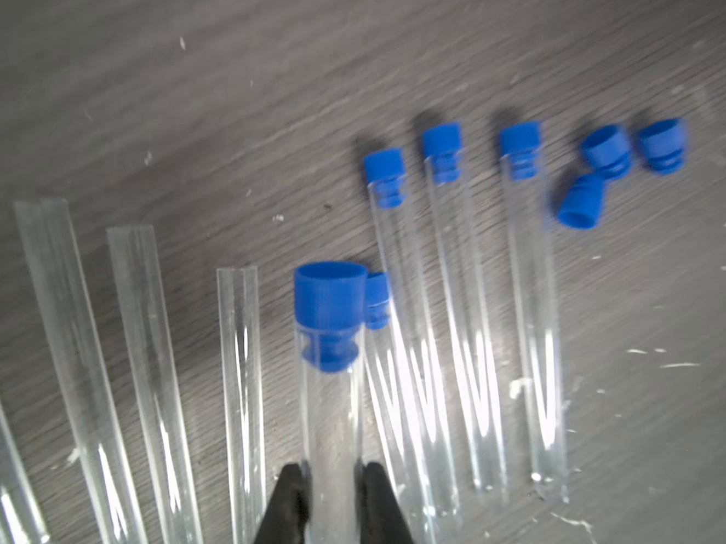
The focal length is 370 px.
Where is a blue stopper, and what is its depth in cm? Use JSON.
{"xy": [606, 147], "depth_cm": 15.3}
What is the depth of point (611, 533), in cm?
18.9
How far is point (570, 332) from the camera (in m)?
0.173
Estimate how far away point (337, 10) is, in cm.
14.4
